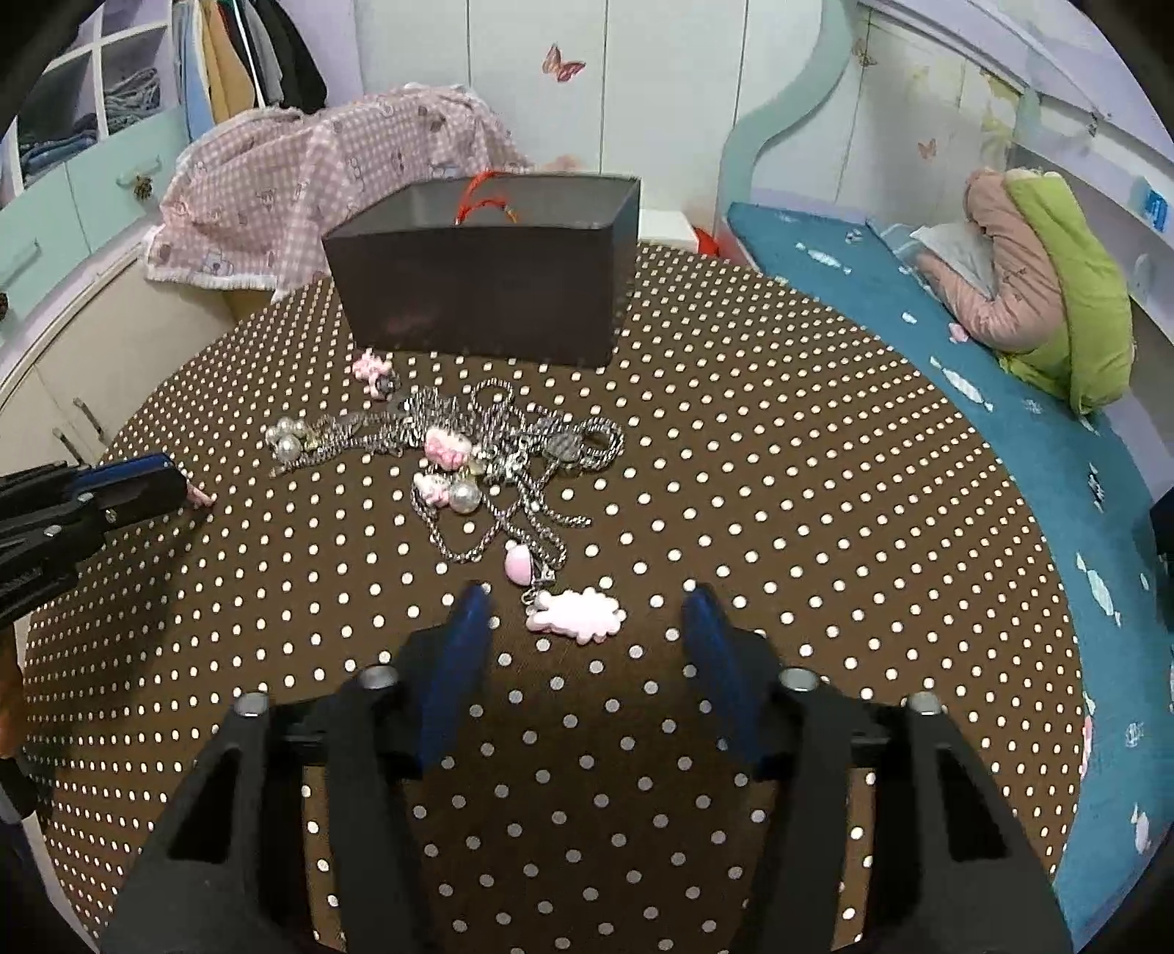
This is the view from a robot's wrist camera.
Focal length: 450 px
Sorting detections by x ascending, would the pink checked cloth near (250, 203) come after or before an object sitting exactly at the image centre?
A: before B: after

A: before

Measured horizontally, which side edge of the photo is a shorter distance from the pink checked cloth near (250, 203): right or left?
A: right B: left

B: left

